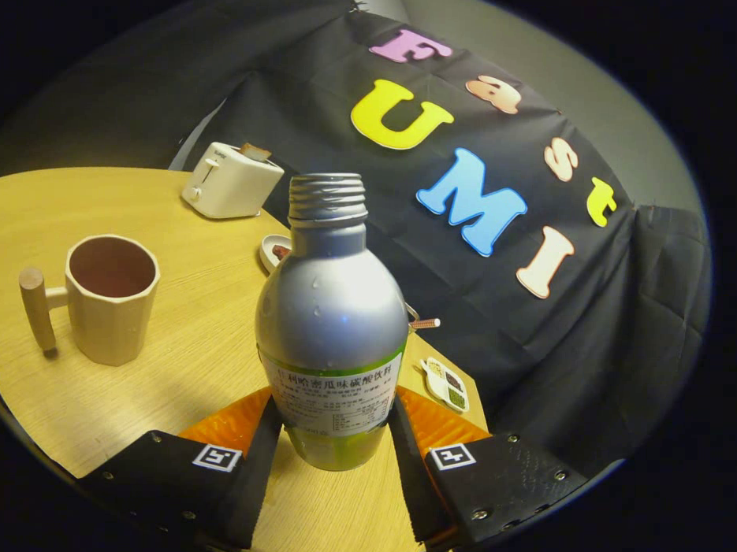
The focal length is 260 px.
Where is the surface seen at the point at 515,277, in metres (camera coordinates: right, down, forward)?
(0.495, 0.000, 0.766)

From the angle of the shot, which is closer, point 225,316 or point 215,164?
point 225,316

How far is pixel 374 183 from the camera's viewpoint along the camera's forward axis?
770 millimetres

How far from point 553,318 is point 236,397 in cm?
97.9

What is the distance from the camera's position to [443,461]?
63mm

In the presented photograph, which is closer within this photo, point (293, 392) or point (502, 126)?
point (293, 392)

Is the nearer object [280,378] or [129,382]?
[280,378]

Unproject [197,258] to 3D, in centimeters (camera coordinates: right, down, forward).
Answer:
(-27.2, -3.6, 35.0)

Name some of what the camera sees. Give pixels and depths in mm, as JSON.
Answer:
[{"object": "wooden table", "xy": [174, 364], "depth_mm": 184}]

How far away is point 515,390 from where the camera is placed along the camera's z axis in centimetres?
74.0

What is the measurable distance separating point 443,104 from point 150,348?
1.046 meters

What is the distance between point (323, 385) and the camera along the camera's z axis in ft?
0.267

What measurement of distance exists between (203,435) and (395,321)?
0.317 feet

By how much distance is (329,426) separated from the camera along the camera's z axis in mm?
93

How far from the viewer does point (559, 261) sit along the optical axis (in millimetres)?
736

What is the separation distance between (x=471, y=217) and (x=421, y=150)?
0.295 m

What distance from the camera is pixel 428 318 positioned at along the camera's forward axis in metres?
0.821

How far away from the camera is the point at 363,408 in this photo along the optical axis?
0.093 m
